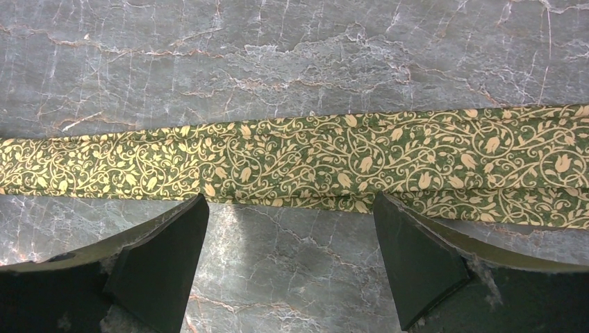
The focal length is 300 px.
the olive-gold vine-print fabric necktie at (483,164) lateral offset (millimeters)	right by 90
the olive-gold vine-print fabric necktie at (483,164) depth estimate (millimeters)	139
